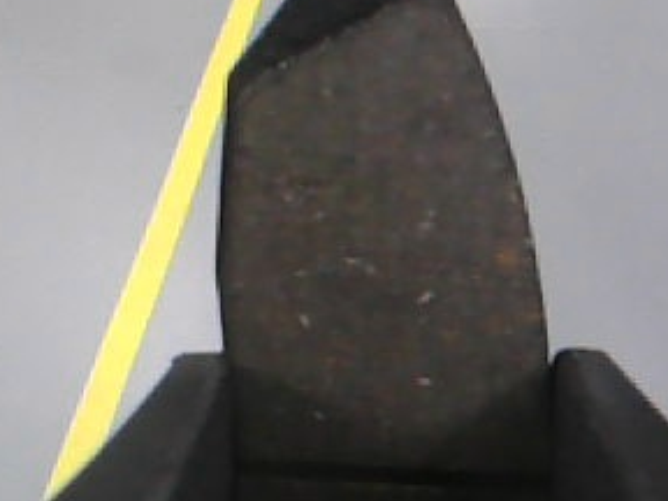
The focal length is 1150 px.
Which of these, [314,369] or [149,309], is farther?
[149,309]

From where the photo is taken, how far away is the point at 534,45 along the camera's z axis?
79.82 inches

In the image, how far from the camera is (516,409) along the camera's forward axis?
119 mm

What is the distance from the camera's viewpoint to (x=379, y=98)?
0.137 metres

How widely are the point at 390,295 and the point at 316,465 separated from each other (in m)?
0.020

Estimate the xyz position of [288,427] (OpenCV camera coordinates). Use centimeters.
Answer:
(-0.5, 1.8, 11.9)

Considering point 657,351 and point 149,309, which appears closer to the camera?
point 657,351

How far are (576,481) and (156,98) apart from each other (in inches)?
76.88

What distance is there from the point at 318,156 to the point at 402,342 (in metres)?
0.026

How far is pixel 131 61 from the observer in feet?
6.881

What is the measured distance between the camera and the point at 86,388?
61.72 inches

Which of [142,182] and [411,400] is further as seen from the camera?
[142,182]

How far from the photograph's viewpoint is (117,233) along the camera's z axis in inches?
69.84

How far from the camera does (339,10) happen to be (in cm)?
14.0

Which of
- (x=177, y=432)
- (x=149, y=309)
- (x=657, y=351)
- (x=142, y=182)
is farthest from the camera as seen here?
(x=142, y=182)

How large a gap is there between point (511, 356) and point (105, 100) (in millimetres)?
1963

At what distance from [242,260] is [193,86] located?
6.329 ft

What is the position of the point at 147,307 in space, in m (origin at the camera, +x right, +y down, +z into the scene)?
(-0.266, 0.080, 1.662)

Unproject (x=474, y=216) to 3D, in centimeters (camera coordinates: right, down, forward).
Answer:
(1.6, -0.4, 13.0)

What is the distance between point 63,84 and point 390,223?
79.47 inches

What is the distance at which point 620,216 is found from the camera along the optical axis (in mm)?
1707

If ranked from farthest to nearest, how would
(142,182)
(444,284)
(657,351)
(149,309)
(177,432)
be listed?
(142,182) → (149,309) → (657,351) → (444,284) → (177,432)

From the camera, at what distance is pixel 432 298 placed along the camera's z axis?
125mm
